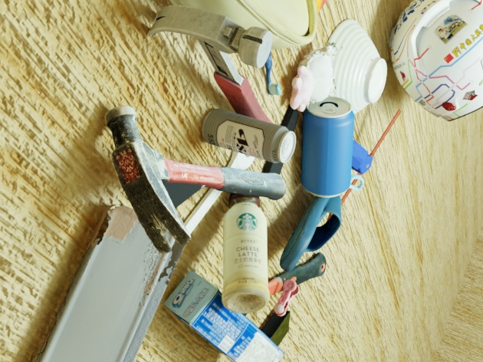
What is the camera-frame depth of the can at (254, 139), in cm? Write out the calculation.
Edge pixels: (202, 124), (295, 149)
Physical size across the line of sight ≈ 11.3 cm
Size in the image = √((295 - 202)² + (149 - 124)²) = 96 px
Focal length ≈ 700 px
Depth = focal length × physical size / size in the image = 700 × 11.3 / 96 = 82.4 cm
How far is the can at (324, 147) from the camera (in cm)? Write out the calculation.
Edge pixels: (329, 97), (324, 196)
Physical size across the line of sight ≈ 15.6 cm
Size in the image = √((329 - 324)² + (196 - 97)²) = 99 px
Depth = focal length × physical size / size in the image = 700 × 15.6 / 99 = 110.3 cm
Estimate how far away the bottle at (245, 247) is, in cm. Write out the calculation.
Edge pixels: (245, 196), (245, 314)
Physical size across the line of sight ≈ 14.8 cm
Size in the image = 314 - 196 = 118 px
Depth = focal length × physical size / size in the image = 700 × 14.8 / 118 = 87.8 cm
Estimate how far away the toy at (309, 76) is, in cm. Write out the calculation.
Edge pixels: (329, 41), (290, 107)
Physical size across the line of sight ≈ 11.2 cm
Size in the image = √((329 - 290)² + (107 - 41)²) = 77 px
Depth = focal length × physical size / size in the image = 700 × 11.2 / 77 = 101.8 cm
